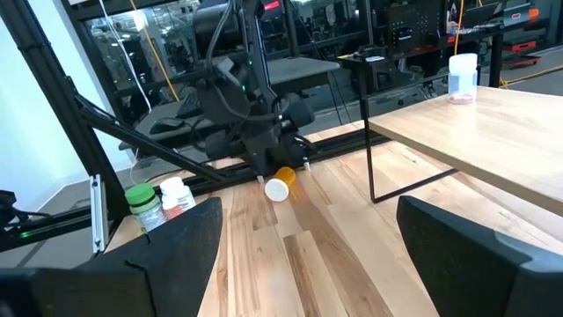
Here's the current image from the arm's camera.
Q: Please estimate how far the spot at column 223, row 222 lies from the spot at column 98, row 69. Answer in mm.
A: approx 3546 mm
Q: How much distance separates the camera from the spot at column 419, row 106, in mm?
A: I'd estimate 414 mm.
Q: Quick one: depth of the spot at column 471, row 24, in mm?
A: It's about 2224 mm away.
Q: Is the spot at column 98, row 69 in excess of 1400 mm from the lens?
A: yes
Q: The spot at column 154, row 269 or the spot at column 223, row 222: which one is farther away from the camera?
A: Probably the spot at column 223, row 222.
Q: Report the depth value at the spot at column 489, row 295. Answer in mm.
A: About 65 mm.
